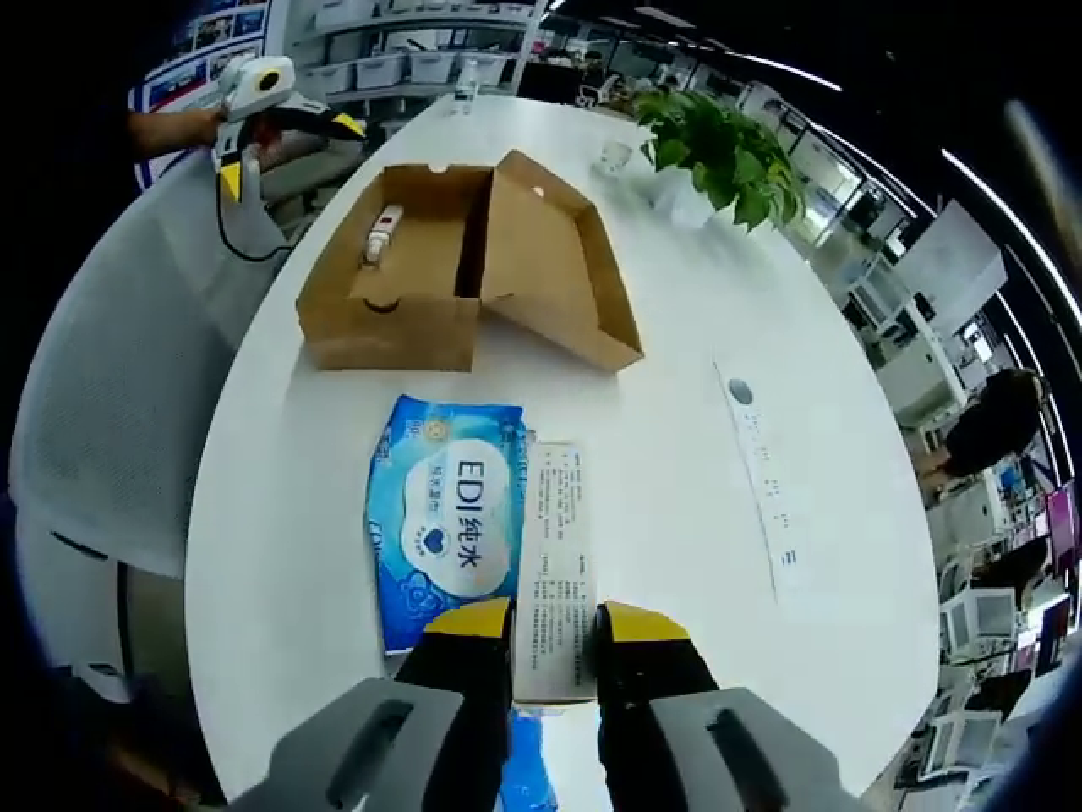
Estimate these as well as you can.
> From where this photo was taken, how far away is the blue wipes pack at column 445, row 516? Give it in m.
0.23
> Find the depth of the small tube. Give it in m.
0.35
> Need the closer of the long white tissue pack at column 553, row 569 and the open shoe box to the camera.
long white tissue pack
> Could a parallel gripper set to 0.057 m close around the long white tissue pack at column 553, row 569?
Yes.
